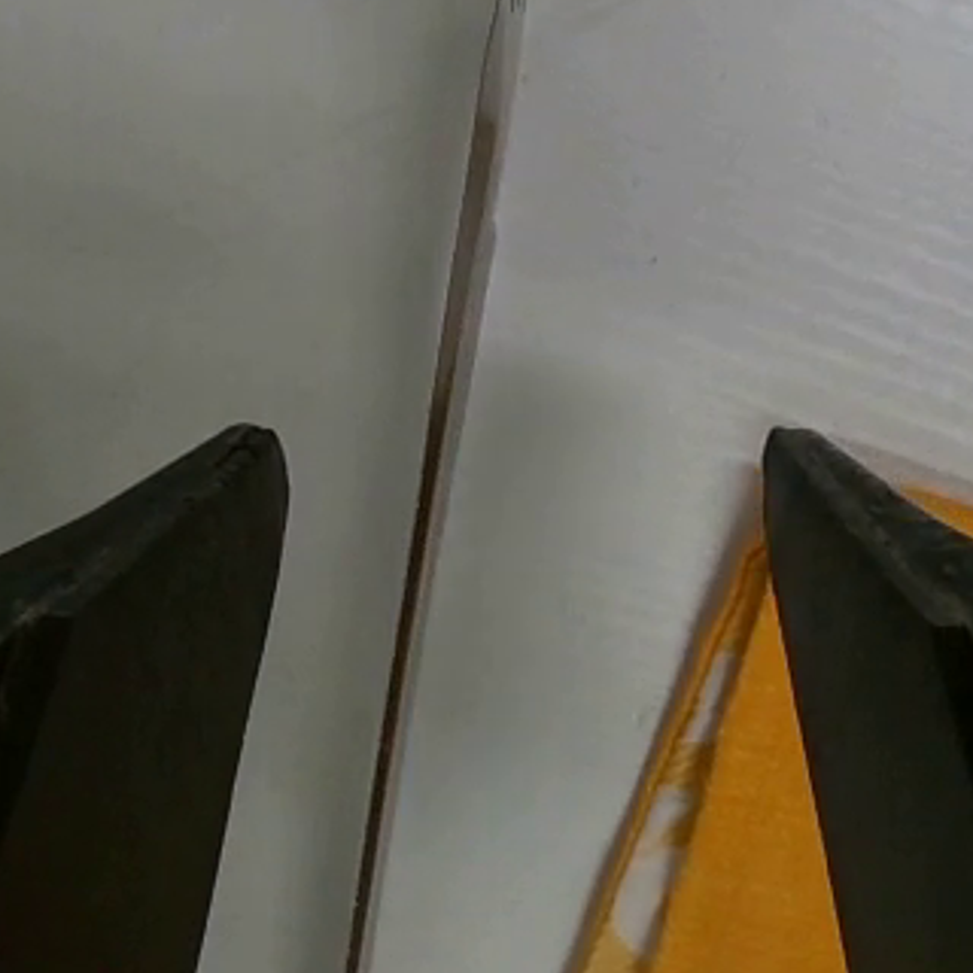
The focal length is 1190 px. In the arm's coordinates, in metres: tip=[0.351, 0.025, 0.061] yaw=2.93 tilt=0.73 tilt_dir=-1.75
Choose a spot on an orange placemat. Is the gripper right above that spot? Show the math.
Orange placemat: pixel (804, 883)
Going straight down, the gripper lands at: (540, 373)
Error right in the image ~ 0.045 m
Error up in the image ~ -0.093 m
Image right, in the arm's axes = (cos(yaw), sin(yaw)) = (cos(2.93), sin(2.93)) = (-0.978, 0.210)
Image up, in the arm's axes = (-sin(yaw), cos(yaw)) = (-0.210, -0.978)
Move = error right * image right + error up * image up = 0.045 * (-0.978, 0.210) + (-0.093) * (-0.210, -0.978) = (-0.024, 0.100) m
New position = tip + move = (0.351, 0.025) + (-0.024, 0.100) = (0.327, 0.125) m
Length of the move = sqrt((-0.024)**2 + 0.100**2) = 0.103 m
Lined up (within 0.02 m)? 0.103 >= 0.02, so no
